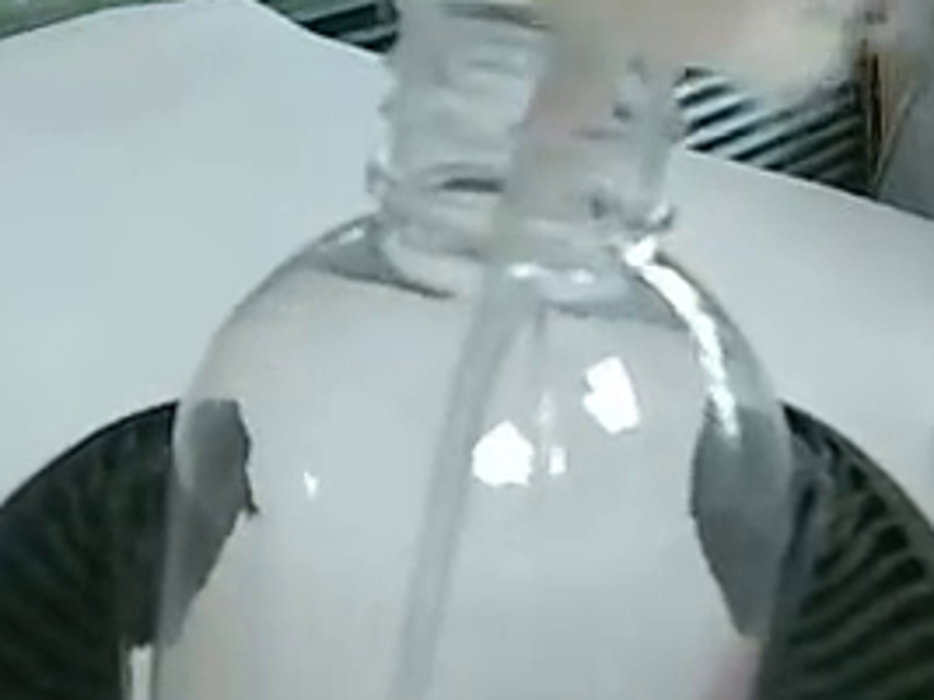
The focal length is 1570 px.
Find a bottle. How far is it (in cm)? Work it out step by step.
Location: (589, 404)
Edges: (169, 494), (782, 552)
Apparent size = sqrt((782 - 169)**2 + (552 - 494)**2) = 616 px
Physical size ~ 4.3 cm
Distance = focal length * physical size / apparent size = 1570 * 4.3 / 616 = 11.0 cm
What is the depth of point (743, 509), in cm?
10.9
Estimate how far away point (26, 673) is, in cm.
9.3
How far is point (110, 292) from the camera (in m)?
0.515
